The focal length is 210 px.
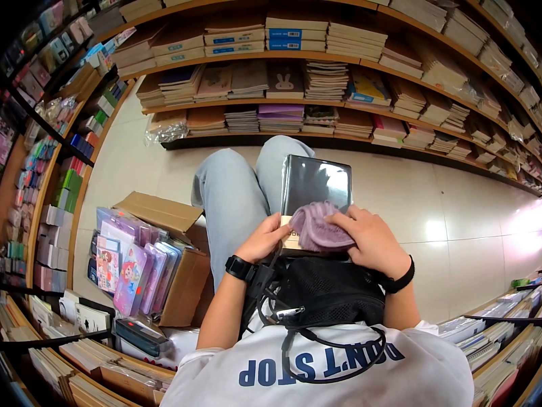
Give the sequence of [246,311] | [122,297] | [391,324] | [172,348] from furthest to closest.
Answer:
1. [172,348]
2. [122,297]
3. [246,311]
4. [391,324]

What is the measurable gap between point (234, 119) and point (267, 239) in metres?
0.683

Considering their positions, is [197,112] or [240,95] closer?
[240,95]

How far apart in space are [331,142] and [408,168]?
0.496 m

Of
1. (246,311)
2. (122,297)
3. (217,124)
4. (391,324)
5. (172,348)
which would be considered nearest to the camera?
(391,324)

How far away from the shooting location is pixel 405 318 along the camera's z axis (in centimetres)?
26.9

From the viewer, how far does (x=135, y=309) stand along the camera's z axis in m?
0.449

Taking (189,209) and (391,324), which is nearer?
(391,324)

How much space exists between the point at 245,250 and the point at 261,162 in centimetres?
23.0

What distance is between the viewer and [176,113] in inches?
33.39

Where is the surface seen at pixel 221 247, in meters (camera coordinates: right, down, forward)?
(-0.102, 0.089, 0.412)

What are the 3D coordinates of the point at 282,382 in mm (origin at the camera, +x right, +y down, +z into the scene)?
(12, 211, 178)

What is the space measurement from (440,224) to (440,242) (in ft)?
0.344

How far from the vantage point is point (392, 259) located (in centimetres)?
26.8

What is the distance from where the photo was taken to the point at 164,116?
2.793 ft

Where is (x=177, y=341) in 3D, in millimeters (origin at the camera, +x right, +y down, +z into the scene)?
(-361, 510, 596)

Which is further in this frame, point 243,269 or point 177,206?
point 177,206

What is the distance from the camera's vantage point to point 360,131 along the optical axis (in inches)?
35.59

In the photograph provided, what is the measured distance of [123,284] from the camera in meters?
0.460

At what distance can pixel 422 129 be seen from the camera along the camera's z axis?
0.810 metres

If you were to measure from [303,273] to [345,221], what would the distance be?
4.58 inches

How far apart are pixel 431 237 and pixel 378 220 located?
917 millimetres

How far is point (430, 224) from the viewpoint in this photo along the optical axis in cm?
91.2
